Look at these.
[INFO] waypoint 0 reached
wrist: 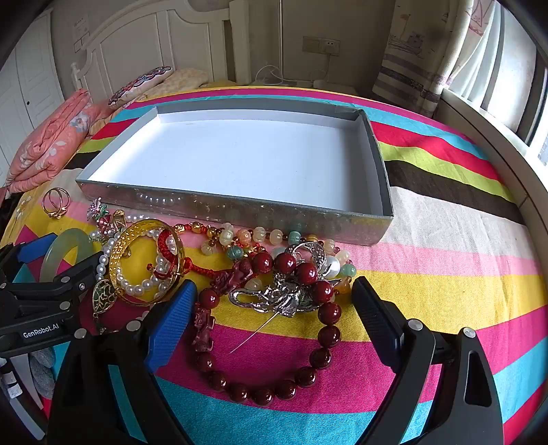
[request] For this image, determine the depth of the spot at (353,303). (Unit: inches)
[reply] ~4.2 in
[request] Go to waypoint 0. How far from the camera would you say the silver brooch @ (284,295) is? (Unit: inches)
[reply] ~4.0 in
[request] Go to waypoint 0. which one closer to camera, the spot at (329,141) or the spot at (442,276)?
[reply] The spot at (442,276)
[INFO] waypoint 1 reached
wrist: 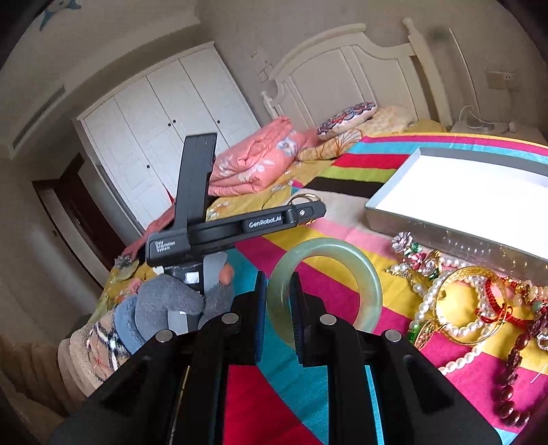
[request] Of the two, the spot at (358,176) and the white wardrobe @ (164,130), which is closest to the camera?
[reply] The spot at (358,176)
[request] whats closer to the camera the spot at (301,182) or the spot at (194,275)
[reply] The spot at (194,275)
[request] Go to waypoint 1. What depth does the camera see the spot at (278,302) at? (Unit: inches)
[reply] ~4.4 in
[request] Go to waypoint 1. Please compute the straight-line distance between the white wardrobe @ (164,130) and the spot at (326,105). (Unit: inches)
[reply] ~61.9 in
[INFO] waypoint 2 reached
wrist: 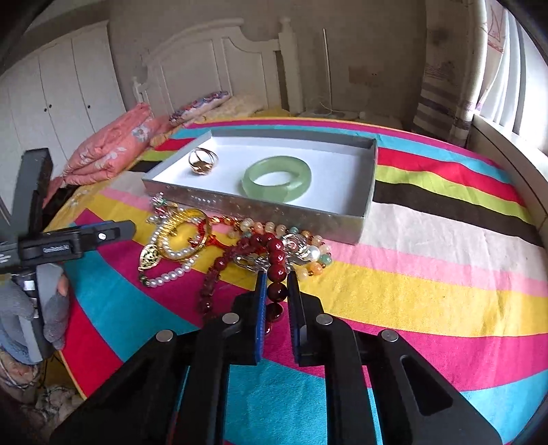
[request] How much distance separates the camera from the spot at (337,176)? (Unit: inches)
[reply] ~9.4 in
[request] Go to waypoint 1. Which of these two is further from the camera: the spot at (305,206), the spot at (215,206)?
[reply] The spot at (215,206)
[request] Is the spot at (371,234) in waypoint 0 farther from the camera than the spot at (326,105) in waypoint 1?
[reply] No
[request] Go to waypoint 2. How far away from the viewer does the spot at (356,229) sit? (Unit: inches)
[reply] ~6.0 in
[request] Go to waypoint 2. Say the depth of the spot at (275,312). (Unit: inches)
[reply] ~4.3 in
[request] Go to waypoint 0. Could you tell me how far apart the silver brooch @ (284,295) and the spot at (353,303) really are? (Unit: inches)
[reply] ~1.6 in
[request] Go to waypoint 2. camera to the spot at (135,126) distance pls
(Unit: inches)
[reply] ~38.3 in
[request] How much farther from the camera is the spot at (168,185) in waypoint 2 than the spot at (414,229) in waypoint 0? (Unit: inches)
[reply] 3.5 in
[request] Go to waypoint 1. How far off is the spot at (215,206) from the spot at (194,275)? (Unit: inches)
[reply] ~46.4 in
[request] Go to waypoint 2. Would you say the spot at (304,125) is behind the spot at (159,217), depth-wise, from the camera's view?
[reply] Yes
